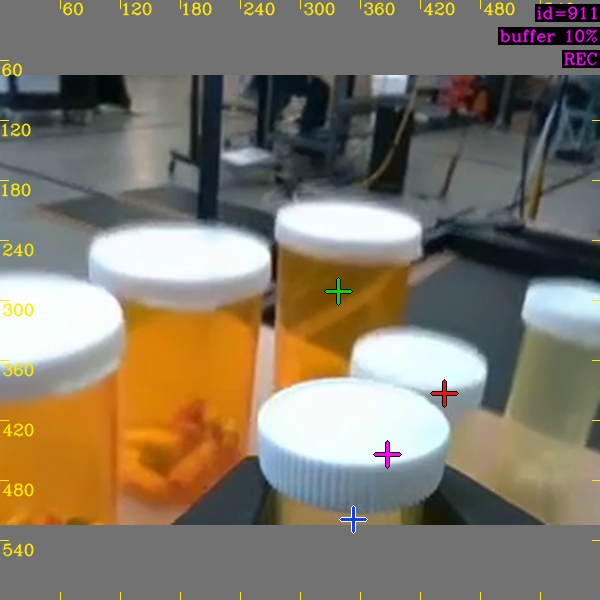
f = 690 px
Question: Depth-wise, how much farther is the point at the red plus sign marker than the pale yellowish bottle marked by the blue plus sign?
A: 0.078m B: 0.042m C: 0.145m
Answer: B

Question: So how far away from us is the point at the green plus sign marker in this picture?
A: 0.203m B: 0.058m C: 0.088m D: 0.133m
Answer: A

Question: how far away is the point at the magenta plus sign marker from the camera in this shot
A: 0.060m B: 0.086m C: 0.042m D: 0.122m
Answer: B

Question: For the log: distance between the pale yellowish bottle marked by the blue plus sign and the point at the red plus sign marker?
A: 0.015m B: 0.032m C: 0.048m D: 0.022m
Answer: C

